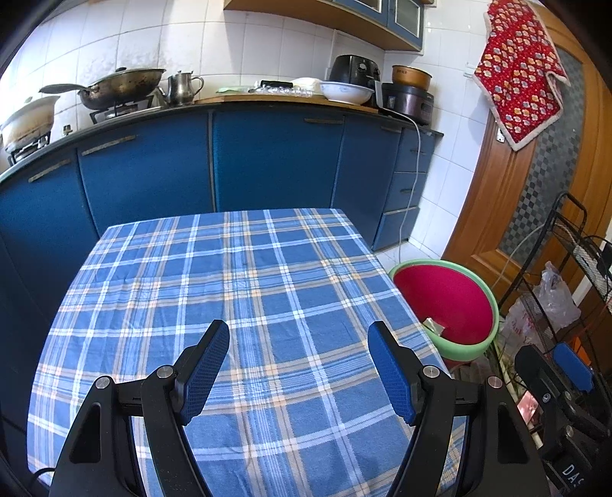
Operator: Who's farther from the camera here, the point at x=157, y=283 or the point at x=223, y=173?
Robot: point at x=223, y=173
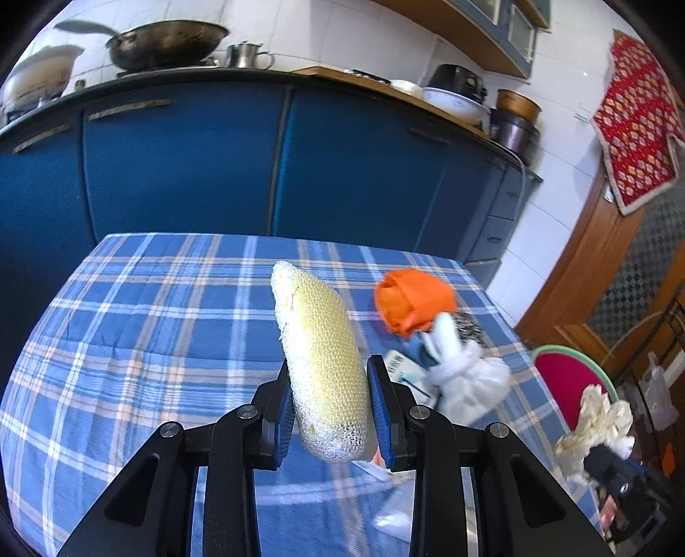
Operator: Who's farther from the camera here, the point at x=342, y=205 or the point at x=492, y=283?
Robot: point at x=492, y=283
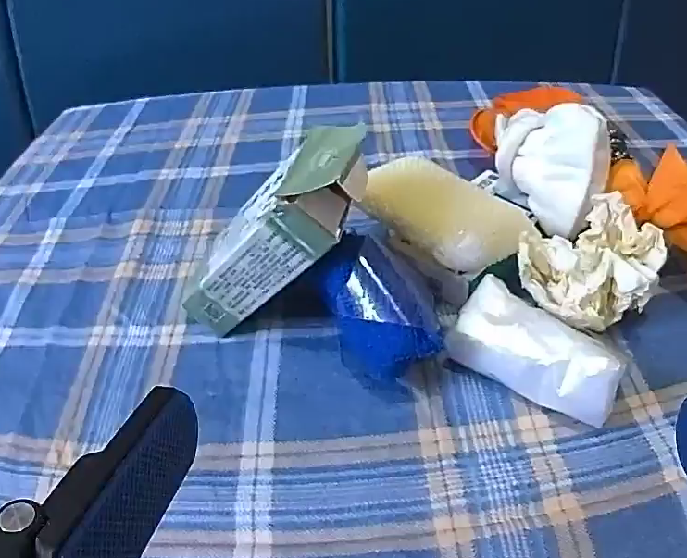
Operator: Who's farther from the camera here, the point at x=257, y=100 or the point at x=249, y=480?
Robot: point at x=257, y=100
